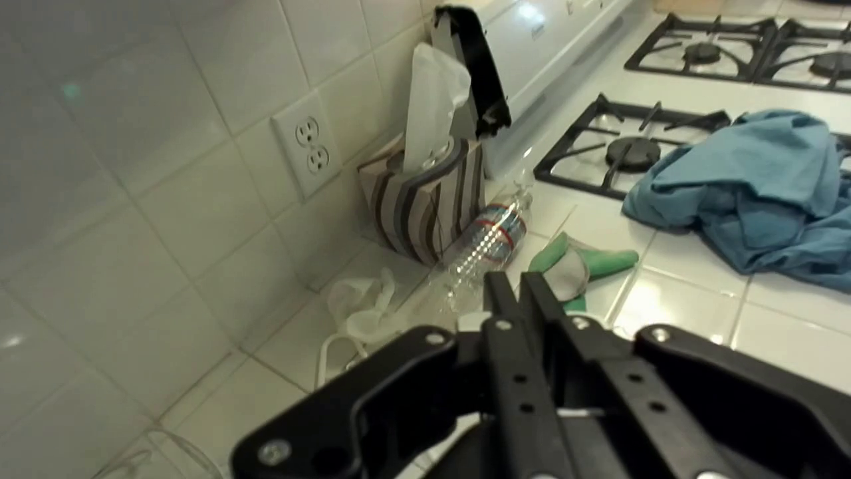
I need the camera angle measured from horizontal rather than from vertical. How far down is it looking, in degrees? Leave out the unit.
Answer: 41
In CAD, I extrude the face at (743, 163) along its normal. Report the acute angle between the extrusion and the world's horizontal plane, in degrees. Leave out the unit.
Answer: 73
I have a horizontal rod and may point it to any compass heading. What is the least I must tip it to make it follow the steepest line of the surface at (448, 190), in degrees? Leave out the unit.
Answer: 86
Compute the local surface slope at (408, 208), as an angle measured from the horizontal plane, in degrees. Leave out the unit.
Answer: 90
